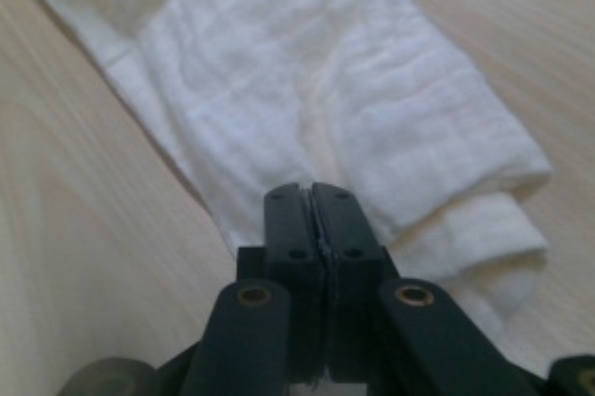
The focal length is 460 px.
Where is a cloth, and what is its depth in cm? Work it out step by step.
Pixel: (285, 74)
Edge pixels: (193, 186), (416, 8)
Apparent size = sqrt((416 - 193)^2 + (186 - 8)^2) = 285 px
Actual size: about 7.9 cm
Depth = focal length * actual size / apparent size = 460 * 7.9 / 285 = 12.8 cm
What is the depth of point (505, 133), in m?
0.10
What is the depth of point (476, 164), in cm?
9.6
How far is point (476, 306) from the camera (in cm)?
8.6
